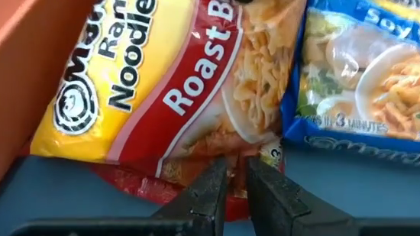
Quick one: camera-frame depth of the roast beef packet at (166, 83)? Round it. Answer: Somewhere near 9 cm.
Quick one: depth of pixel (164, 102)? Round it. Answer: Somewhere near 9 cm.
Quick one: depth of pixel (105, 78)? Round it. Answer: Somewhere near 9 cm.
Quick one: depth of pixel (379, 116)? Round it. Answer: Somewhere near 10 cm.
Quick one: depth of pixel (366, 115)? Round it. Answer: Somewhere near 10 cm.
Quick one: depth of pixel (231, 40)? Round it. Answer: Somewhere near 9 cm.
